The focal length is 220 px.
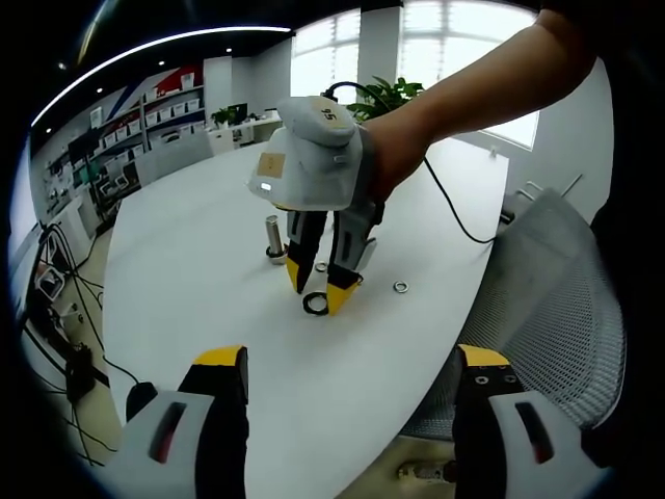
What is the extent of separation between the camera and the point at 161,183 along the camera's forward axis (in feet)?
2.13

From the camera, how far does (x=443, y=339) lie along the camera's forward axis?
0.21 metres

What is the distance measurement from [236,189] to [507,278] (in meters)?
0.63

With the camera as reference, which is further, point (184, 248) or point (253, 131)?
point (253, 131)

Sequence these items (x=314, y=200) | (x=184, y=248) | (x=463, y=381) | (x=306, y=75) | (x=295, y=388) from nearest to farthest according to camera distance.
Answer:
(x=463, y=381) → (x=314, y=200) → (x=295, y=388) → (x=184, y=248) → (x=306, y=75)

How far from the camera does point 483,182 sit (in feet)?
2.19

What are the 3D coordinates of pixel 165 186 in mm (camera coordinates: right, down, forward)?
(-678, -260, 609)

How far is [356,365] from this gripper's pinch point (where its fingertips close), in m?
0.09

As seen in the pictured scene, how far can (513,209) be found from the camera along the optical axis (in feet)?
3.90

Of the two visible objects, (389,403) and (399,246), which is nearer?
(389,403)

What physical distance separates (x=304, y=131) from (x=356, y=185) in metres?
0.06

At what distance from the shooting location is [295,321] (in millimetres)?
229

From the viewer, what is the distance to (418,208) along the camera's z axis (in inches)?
17.67

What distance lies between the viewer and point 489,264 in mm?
333

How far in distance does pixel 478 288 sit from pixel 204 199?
24.91 inches

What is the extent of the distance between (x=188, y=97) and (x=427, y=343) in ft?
16.01

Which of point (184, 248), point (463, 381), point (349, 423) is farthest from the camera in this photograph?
point (184, 248)

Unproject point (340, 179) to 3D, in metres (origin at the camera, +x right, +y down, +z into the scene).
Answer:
(-0.002, -0.046, 0.130)

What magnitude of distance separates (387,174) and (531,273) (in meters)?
0.25

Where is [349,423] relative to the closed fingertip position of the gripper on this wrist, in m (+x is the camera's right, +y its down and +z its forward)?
(0.002, 0.085, 0.031)

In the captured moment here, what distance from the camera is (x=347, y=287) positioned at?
0.686ft

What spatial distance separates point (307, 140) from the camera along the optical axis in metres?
0.10

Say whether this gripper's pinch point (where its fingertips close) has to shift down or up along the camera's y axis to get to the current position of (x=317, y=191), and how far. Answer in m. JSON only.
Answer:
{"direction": "up", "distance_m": 0.095}

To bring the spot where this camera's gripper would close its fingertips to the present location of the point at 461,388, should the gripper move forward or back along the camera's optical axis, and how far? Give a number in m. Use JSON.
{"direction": "back", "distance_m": 0.044}

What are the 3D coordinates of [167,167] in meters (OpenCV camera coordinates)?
(-0.825, -0.408, 0.730)

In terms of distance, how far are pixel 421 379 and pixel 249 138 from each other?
4.13 meters

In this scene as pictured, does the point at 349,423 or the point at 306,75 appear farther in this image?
the point at 306,75
